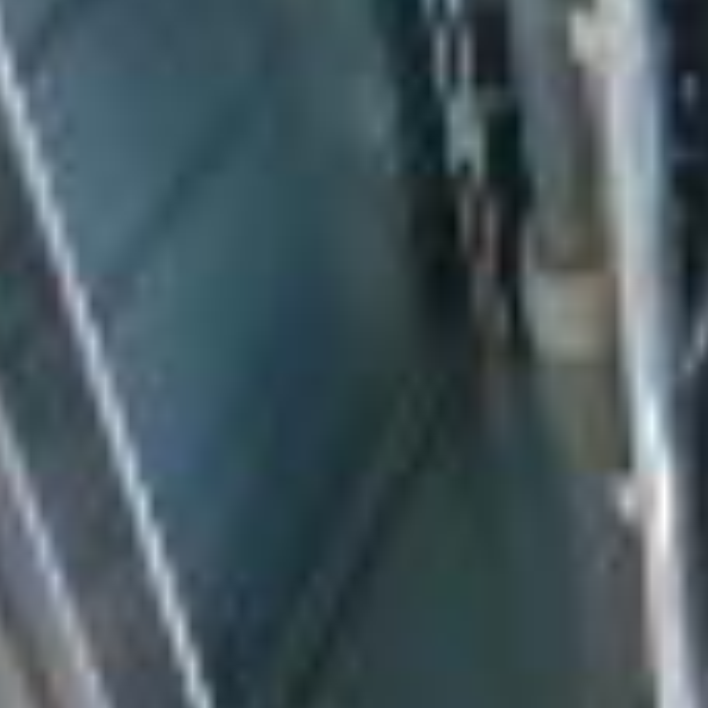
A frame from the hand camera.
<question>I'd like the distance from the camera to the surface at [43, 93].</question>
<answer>6.2 inches</answer>
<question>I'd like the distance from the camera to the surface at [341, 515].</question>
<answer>8.8 inches</answer>
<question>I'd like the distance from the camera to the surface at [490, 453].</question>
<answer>9.2 inches</answer>
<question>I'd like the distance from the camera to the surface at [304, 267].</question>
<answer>8.1 inches</answer>
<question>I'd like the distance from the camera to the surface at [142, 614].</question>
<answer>6.8 inches</answer>
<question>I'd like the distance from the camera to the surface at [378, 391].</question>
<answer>9.0 inches</answer>
